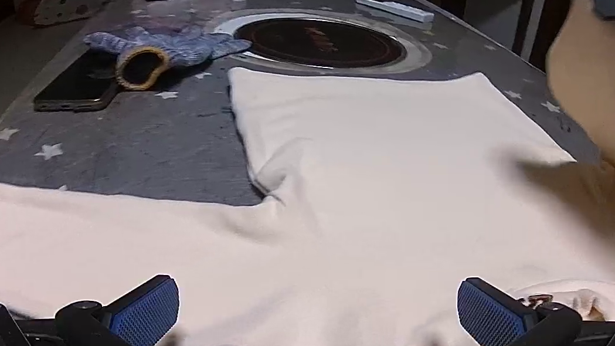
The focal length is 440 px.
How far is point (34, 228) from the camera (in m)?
0.207
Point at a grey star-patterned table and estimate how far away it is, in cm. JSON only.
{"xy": [140, 143], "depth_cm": 30.6}
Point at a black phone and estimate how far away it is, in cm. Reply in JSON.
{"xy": [81, 90], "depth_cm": 35.7}
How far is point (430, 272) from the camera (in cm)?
21.6
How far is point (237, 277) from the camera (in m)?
0.203
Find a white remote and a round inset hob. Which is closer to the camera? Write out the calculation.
White remote: pixel (392, 8), depth ≈ 77.1 cm
Round inset hob: pixel (322, 43), depth ≈ 57.3 cm
Compare the depths: 57.3 < 77.1
Closer to the camera: round inset hob
